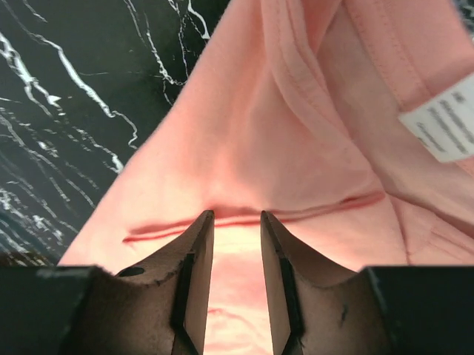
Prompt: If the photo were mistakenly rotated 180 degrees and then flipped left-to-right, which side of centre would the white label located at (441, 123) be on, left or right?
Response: right

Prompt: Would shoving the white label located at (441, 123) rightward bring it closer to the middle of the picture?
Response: no

